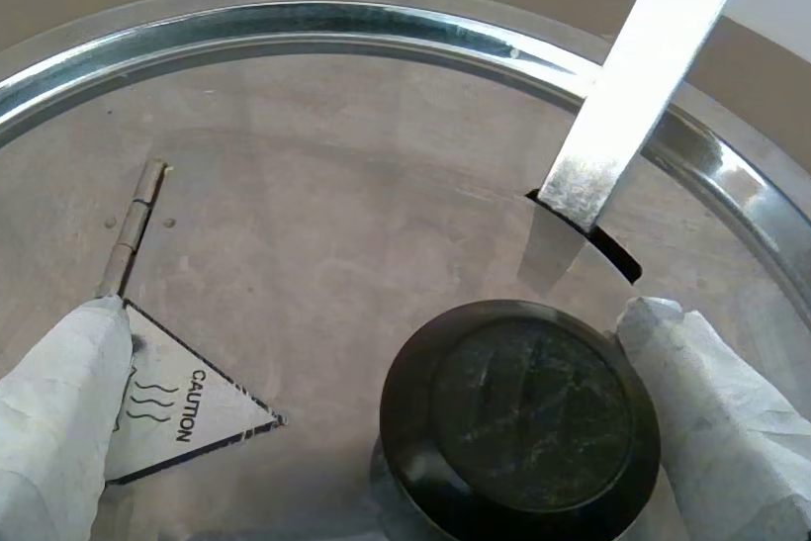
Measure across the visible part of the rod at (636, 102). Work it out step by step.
Actual size ≈ 1.5 cm
Edge pixels: (595, 79), (660, 116)
Size in the image = sqrt((660 - 595)^2 + (116 - 79)^2) = 75 px
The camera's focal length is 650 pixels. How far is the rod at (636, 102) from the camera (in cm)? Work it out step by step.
Depth = focal length * actual size / size in the image = 650 * 1.5 / 75 = 13.0 cm
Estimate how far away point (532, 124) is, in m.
0.16
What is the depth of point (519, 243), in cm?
14.8
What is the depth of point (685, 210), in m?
0.15
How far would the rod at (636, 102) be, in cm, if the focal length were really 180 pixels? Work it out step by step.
Depth = focal length * actual size / size in the image = 180 * 1.5 / 75 = 3.6 cm
